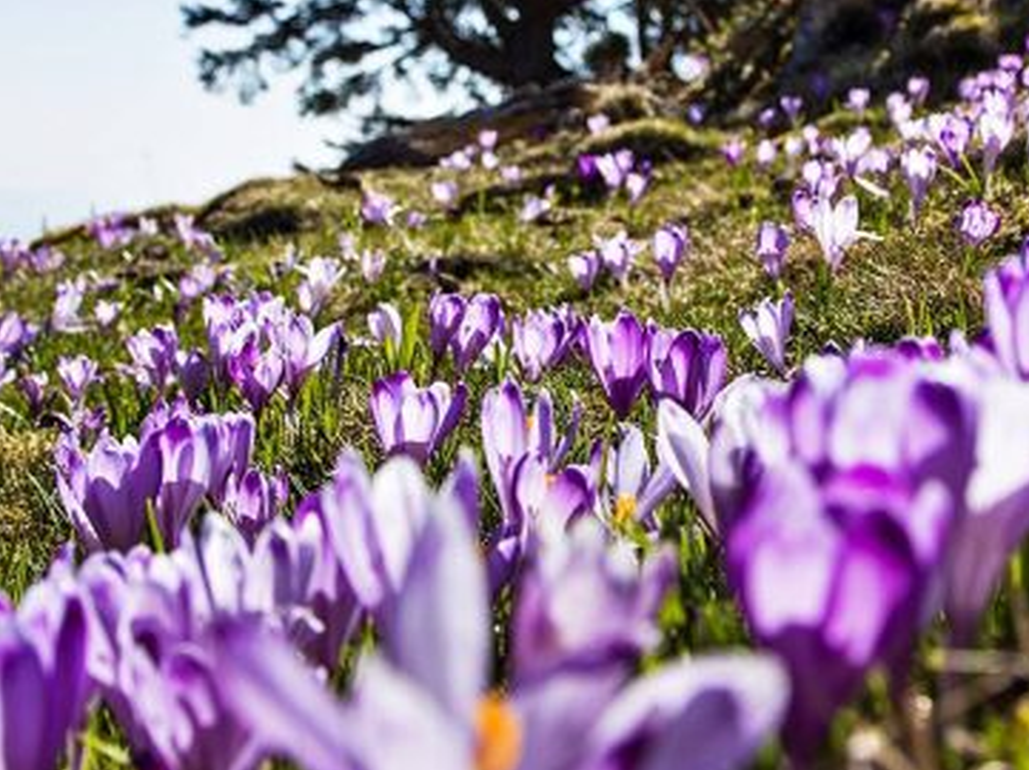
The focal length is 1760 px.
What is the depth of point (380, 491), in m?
0.279
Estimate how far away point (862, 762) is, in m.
0.262
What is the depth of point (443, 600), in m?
0.235
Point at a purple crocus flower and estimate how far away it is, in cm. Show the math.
Location: (491, 745)
Edges: (246, 711), (745, 762)
Size in the image = √((745 - 246)² + (762 - 711)²) = 502 px
Actual size ≈ 6.5 cm
Depth = focal length · actual size / size in the image = 1760 · 6.5 / 502 = 22.8 cm
